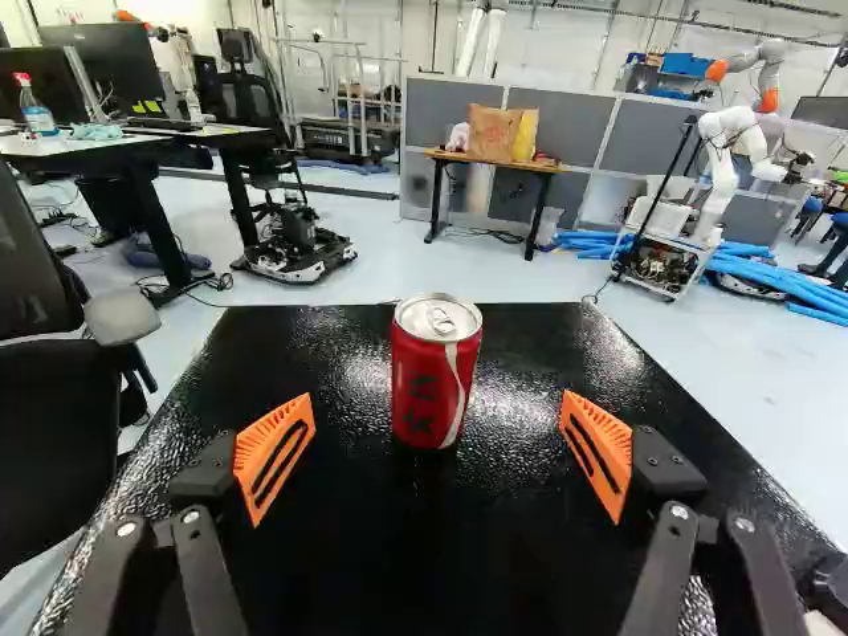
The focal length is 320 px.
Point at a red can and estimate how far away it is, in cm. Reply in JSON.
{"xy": [431, 384], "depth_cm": 19.4}
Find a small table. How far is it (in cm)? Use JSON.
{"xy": [497, 162], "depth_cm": 213.4}
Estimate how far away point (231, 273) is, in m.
1.999
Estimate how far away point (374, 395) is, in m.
0.270
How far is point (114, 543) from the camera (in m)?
0.093
